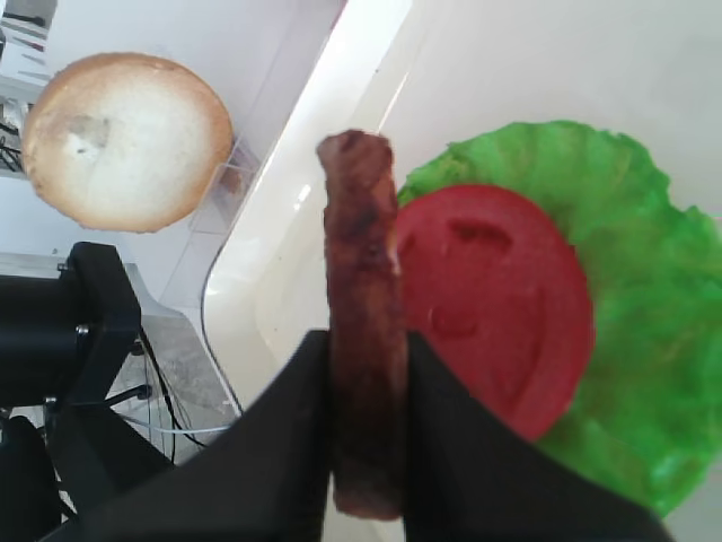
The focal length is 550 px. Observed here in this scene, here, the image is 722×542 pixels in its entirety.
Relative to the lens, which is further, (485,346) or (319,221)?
(319,221)

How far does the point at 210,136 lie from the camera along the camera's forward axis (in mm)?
294

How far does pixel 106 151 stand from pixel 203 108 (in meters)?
0.051

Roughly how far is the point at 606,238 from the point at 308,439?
0.328 ft

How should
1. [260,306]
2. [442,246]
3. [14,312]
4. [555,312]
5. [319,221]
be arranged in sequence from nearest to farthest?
1. [555,312]
2. [442,246]
3. [319,221]
4. [260,306]
5. [14,312]

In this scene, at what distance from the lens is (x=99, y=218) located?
284mm

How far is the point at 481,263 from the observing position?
6.25 inches

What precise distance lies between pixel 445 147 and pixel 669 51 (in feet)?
0.262

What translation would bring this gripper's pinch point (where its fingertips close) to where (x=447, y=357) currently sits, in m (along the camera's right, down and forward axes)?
(0.025, 0.005, 0.040)

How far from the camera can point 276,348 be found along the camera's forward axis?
27.1 cm

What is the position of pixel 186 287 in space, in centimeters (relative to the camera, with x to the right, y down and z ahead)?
(-9.9, 1.9, 30.9)

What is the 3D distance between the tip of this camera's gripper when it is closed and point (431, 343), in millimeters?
49

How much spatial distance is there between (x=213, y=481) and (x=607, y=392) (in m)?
0.107

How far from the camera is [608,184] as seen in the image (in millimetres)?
143

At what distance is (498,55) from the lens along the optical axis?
0.198 m

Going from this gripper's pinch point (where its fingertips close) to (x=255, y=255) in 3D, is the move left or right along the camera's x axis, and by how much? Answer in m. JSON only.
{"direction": "left", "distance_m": 0.054}

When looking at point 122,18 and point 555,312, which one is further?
point 122,18

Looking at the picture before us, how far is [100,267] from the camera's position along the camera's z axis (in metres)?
0.435

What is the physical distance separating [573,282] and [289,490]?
10.2 centimetres

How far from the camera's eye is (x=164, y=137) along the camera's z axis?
28.0 centimetres

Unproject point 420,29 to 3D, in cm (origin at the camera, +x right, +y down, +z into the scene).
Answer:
(2.3, -9.2, 22.9)

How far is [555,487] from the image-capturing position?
6.3 centimetres

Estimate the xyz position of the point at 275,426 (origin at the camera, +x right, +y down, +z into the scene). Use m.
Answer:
(-0.013, 0.025, 0.080)

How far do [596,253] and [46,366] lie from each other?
0.401 meters

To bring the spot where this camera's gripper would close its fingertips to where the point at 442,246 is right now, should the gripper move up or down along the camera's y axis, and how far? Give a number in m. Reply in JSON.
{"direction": "up", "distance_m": 0.027}

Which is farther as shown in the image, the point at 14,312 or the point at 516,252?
the point at 14,312

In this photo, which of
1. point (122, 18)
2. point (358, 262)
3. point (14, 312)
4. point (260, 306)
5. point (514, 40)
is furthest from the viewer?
point (122, 18)
